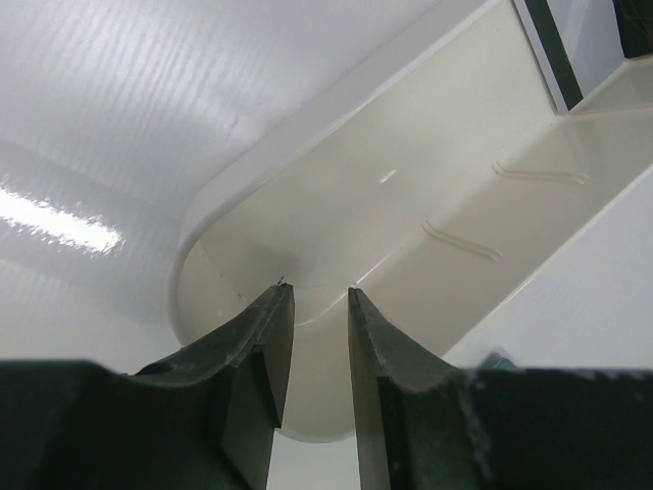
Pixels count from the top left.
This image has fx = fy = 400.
(1) How far back from the lens is the spot at pixel (394, 57)?
Solution: 7.4 inches.
(2) Distance of the spot at pixel (419, 76) from the lens?
Solution: 7.8 inches.
(3) Compute the depth of the spot at pixel (565, 258) in camera coordinates.
Solution: 10.9 inches.
